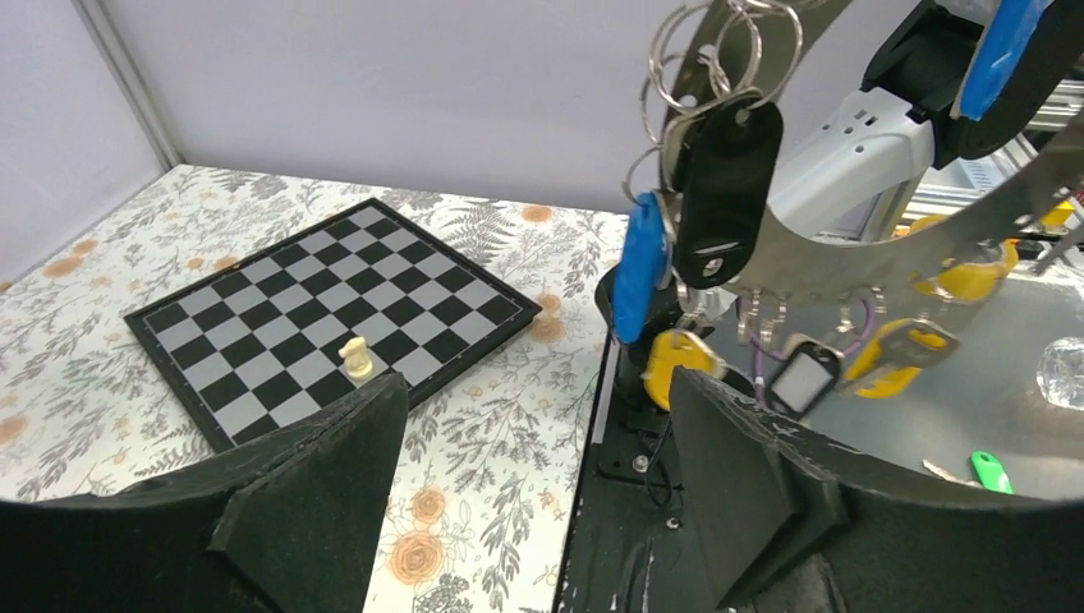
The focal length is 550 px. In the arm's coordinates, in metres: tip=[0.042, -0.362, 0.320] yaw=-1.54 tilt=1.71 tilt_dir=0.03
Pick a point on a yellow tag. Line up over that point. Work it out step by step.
Yellow tag: pixel (679, 350)
Where the gripper would land: below the picture
Offset right in the picture ~ 0.096 m
Offset up in the picture ~ 0.169 m
Picture right, in the arm's axes = (cos(yaw), sin(yaw)) = (cos(-1.54), sin(-1.54)) = (0.031, -1.000)
Picture up, in the arm's axes = (-sin(yaw), cos(yaw)) = (1.000, 0.031)
Move = offset right * picture right + offset up * picture up = 0.096 * (0.031, -1.000) + 0.169 * (1.000, 0.031) = (0.172, -0.091) m
Target = tip + move = (0.042, -0.362) + (0.172, -0.091) = (0.214, -0.453) m
Distance to move = sqrt(0.172**2 + (-0.091)**2) = 0.195 m
Lined up before moving (within 0.02 m)? 0.195 >= 0.02, so no
